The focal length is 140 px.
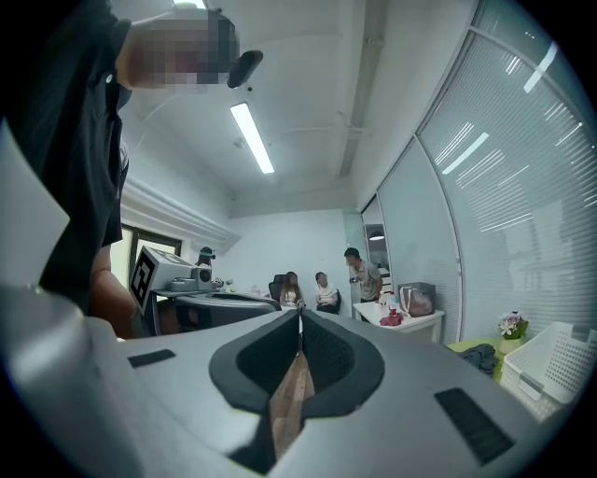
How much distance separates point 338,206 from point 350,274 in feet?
5.149

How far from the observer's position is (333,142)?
7.353 feet

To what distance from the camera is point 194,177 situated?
2.137 m

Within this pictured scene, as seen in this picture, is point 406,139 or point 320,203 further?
point 320,203

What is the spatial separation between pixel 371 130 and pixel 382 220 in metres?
1.412

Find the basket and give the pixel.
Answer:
(556, 363)

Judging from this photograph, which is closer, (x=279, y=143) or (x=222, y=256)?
(x=279, y=143)

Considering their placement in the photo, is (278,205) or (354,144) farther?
(278,205)

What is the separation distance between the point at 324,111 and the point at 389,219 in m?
1.867

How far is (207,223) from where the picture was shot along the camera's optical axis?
201.1 cm

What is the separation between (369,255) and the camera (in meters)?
2.638

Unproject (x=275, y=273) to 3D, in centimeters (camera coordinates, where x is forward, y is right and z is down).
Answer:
(281.8, -50.1, 69.4)

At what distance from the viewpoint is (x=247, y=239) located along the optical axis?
3057 mm

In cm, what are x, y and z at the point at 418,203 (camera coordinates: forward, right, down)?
(112.2, 116.7, -35.9)

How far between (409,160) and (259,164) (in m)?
1.938

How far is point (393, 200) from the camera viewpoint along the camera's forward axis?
61.48 inches

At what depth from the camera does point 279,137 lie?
6.918 ft

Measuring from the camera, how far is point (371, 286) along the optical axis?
175.9 cm
